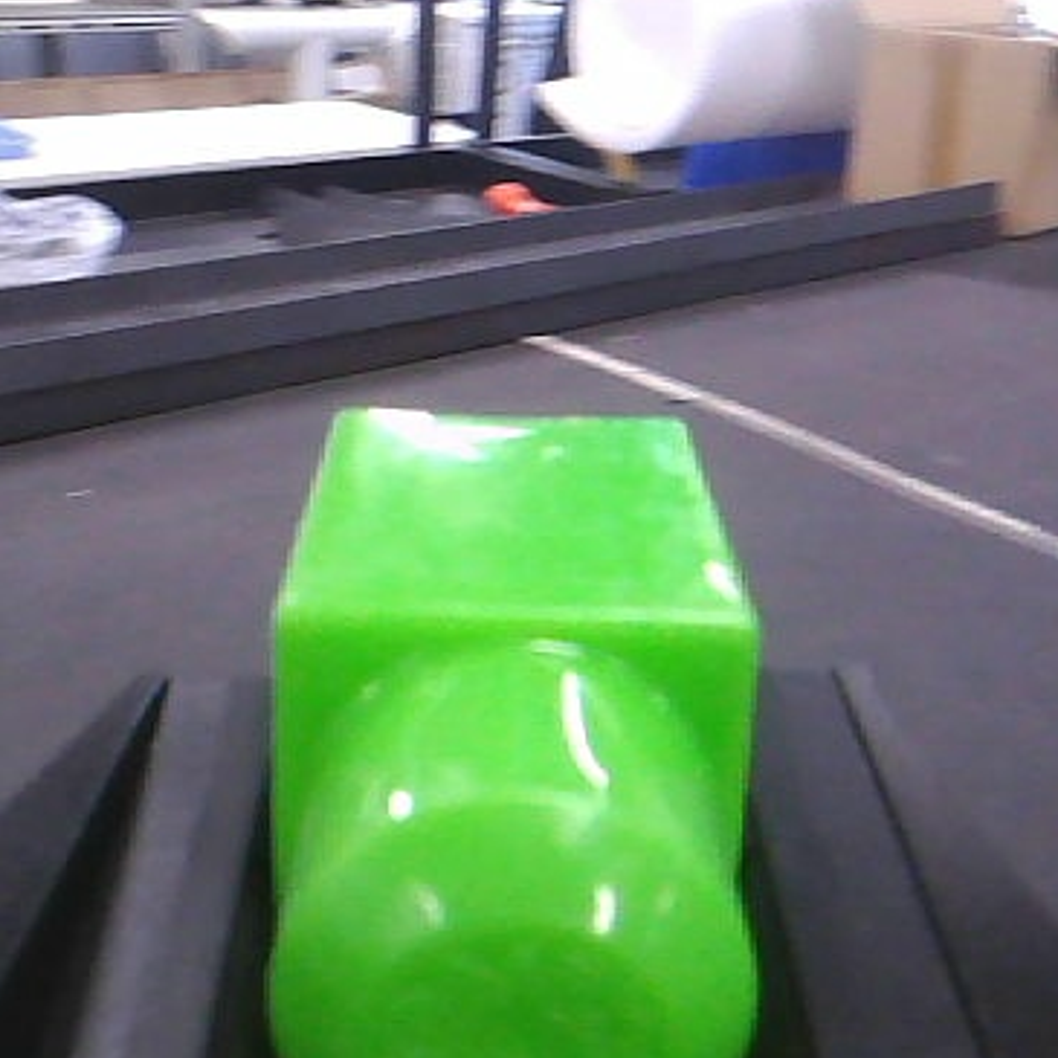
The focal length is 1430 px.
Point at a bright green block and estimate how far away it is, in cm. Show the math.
Location: (517, 630)
Edges: (275, 762), (745, 766)
Apparent size = √((745 − 275)² + (766 − 762)²) = 470 px
Physical size ≈ 3.4 cm
Depth = focal length × physical size / apparent size = 1430 × 3.4 / 470 = 10.3 cm
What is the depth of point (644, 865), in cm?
8.9
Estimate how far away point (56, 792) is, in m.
0.107
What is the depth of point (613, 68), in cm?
205.1
